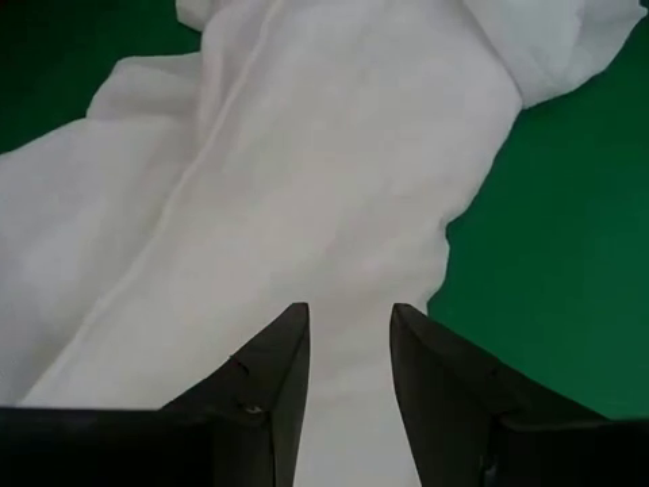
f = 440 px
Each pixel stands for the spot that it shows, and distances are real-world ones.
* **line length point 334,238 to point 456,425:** 178 mm
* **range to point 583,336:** 255 mm
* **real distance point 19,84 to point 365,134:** 230 mm
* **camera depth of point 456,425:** 68 mm
